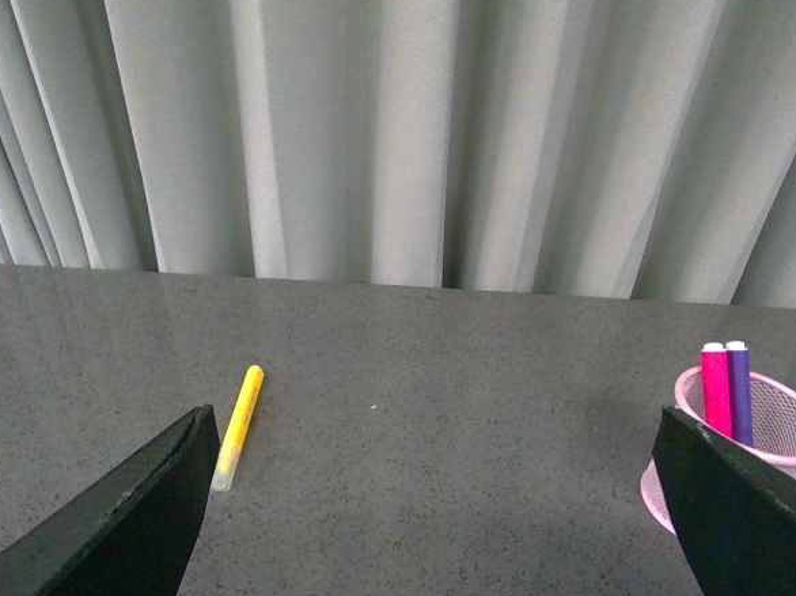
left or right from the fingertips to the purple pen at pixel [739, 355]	right
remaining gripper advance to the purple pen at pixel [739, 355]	23 cm
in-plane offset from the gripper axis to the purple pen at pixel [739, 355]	24 cm to the right, 14 cm down
